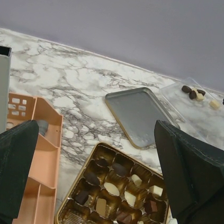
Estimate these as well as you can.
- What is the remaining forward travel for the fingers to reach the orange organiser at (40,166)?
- 75 millimeters
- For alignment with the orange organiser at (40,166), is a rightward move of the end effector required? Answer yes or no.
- no
